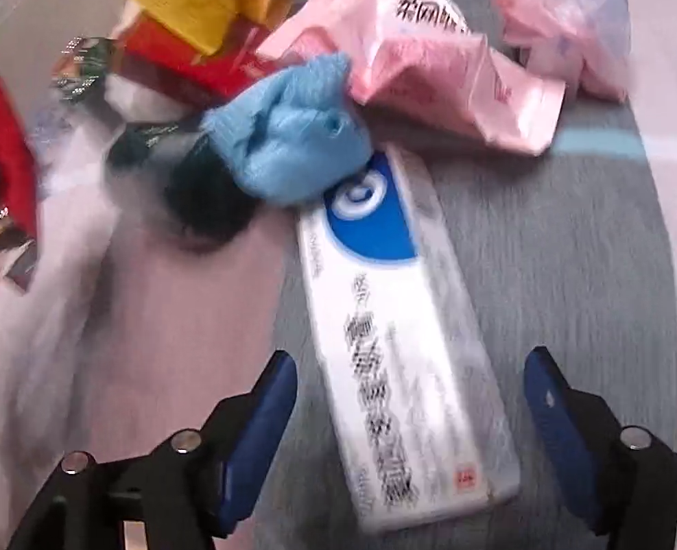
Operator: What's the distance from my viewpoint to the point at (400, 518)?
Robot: ~11.9 centimetres
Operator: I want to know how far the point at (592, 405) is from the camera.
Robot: ~7.9 centimetres
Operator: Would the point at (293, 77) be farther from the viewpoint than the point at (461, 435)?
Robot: yes
